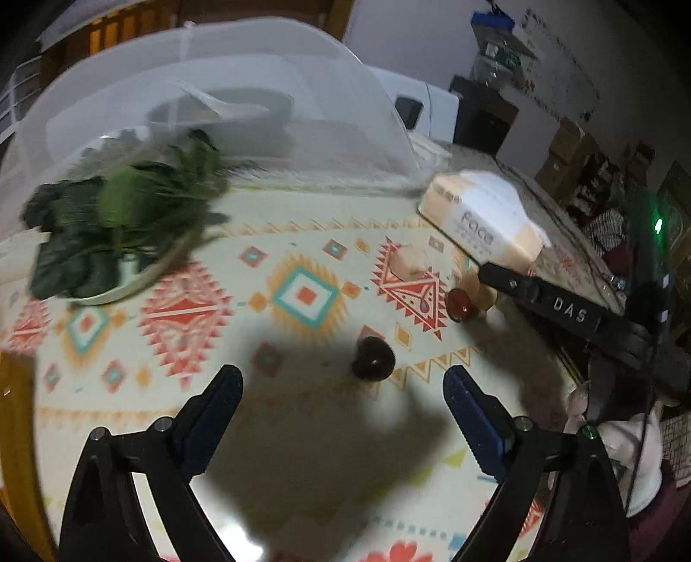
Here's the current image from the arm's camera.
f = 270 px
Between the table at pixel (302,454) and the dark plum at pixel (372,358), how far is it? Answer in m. Roughly 0.070 metres.
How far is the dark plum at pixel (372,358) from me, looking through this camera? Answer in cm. That's 15.2 centimetres.
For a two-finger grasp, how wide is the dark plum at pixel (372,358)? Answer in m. Best guess: 0.026 metres.
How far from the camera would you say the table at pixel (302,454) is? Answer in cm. I'd say 13.0 centimetres.
